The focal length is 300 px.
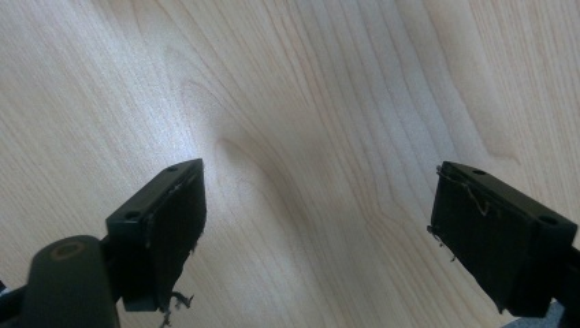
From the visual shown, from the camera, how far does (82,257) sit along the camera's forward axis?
0.199 feet

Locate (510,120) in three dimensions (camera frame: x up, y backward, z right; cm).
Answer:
(2.2, -14.9, 11.2)

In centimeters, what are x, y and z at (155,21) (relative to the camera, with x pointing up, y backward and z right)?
(6.1, -12.7, -5.8)

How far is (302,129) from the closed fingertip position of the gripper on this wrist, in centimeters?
3.7

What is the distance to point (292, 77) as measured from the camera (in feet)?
0.446

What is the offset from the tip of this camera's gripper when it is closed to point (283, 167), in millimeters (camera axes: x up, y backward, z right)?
(5, -32, -12)

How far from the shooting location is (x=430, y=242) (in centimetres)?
16.0

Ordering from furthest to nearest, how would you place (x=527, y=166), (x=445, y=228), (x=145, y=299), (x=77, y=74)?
1. (x=527, y=166)
2. (x=77, y=74)
3. (x=445, y=228)
4. (x=145, y=299)

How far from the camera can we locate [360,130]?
0.144m

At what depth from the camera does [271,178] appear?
145 mm

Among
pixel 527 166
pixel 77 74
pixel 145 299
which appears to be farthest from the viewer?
pixel 527 166

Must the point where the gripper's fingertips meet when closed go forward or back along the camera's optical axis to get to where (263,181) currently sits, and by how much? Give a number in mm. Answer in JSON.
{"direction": "forward", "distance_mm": 32}

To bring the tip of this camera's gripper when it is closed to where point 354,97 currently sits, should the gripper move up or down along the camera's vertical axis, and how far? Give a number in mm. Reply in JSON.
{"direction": "up", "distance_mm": 38}

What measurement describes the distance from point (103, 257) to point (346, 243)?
11.8 cm

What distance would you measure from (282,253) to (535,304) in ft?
0.345

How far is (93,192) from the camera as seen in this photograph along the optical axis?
139 millimetres

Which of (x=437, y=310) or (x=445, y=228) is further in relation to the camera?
(x=437, y=310)

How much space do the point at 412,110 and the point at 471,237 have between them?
3.08 inches

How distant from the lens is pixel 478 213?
0.078m

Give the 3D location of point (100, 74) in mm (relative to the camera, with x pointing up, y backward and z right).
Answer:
(39, -129, -83)

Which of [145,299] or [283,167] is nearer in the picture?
[145,299]

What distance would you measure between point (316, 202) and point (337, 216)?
13 millimetres

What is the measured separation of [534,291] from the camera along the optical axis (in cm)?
6.7

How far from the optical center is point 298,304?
0.160m

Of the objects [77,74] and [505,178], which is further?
[505,178]

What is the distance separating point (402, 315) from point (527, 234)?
0.126 metres

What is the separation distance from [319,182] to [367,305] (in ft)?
0.253
